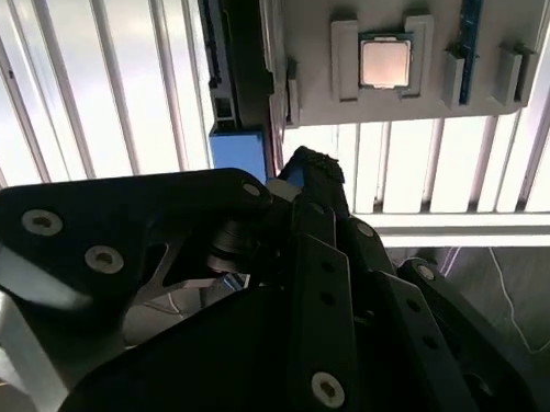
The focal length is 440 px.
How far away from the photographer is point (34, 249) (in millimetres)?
69

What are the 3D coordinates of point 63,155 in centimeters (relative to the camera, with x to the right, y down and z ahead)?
(-17.2, -4.2, 35.7)

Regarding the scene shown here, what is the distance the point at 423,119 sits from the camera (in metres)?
0.324

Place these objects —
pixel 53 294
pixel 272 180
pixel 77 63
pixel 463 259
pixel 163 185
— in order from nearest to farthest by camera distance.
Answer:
pixel 53 294 < pixel 163 185 < pixel 272 180 < pixel 77 63 < pixel 463 259

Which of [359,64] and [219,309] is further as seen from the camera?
[359,64]

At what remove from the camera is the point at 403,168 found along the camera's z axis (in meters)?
0.348

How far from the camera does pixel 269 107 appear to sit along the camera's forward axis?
16.4 cm

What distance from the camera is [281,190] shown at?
13.2 centimetres

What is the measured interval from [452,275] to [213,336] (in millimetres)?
1542

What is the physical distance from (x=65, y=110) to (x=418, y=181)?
0.931ft

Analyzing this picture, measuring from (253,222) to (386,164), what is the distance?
0.850 ft

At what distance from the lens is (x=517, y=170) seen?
343 millimetres

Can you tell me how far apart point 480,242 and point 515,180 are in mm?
65

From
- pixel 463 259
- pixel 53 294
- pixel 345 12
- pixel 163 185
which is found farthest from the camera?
pixel 463 259

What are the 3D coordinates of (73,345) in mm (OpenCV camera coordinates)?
(-32, 22, 70)

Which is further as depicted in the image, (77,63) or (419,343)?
(77,63)

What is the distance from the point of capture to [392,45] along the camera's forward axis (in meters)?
0.278

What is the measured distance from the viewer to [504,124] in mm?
323

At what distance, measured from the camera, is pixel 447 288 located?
0.376ft

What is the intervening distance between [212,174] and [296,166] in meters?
0.047

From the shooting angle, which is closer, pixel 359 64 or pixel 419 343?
pixel 419 343

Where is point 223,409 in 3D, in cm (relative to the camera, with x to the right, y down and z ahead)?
(-0.7, 2.9, 6.3)

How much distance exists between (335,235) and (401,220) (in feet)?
0.904
